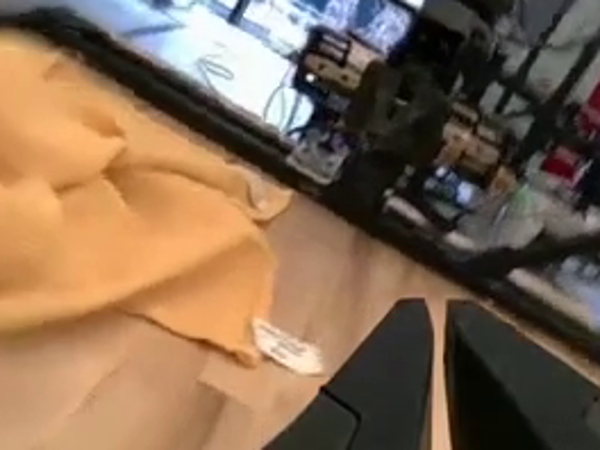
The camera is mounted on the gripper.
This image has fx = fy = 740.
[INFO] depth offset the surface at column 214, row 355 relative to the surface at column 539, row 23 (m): -1.964
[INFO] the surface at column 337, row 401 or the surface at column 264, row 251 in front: surface at column 337, row 401
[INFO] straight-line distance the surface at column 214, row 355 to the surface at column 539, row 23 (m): 2.273
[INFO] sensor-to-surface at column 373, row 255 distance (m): 0.724
